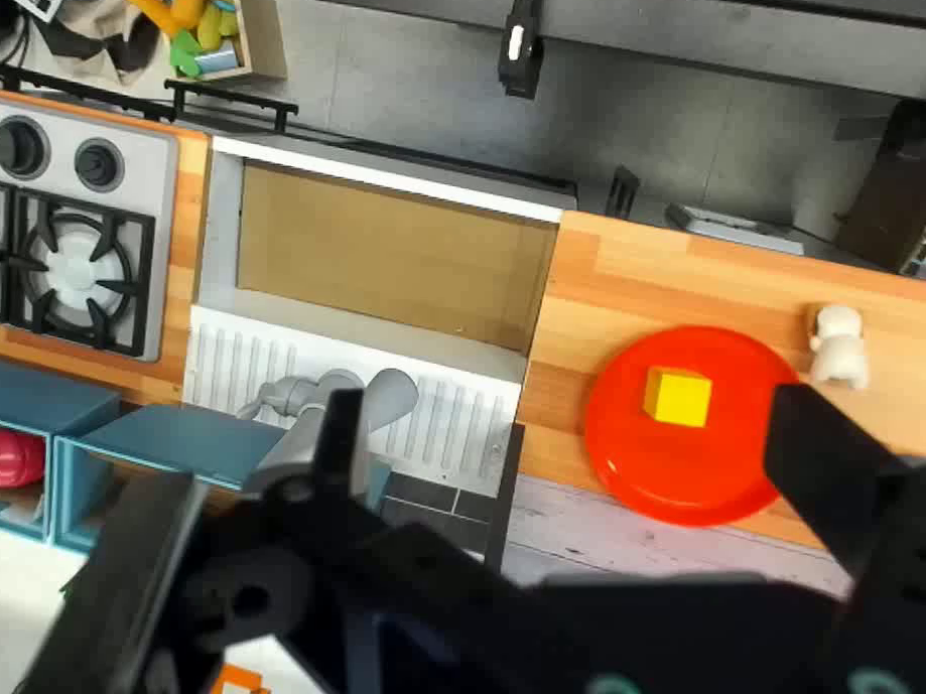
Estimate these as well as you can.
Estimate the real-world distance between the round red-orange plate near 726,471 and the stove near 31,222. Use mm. 697 millimeters
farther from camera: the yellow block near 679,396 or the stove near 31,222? the stove
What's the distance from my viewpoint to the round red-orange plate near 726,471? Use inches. 25.9 inches
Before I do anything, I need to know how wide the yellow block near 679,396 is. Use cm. 5.3 centimeters
